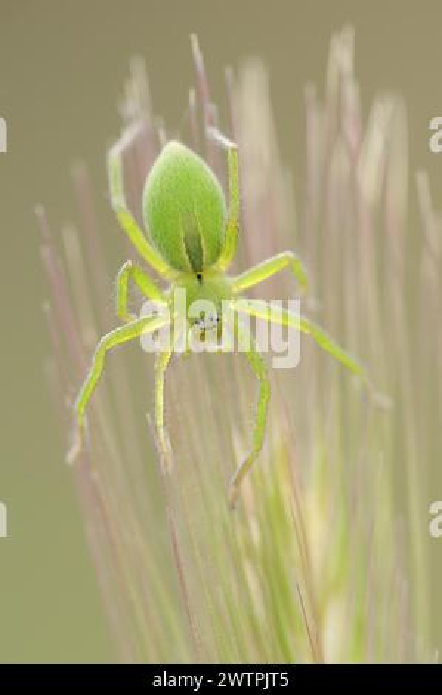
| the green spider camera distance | 11.7 centimetres |
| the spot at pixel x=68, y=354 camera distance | 11.3 centimetres |
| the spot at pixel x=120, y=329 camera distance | 11.5 centimetres |
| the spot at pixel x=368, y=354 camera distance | 12.0 centimetres |
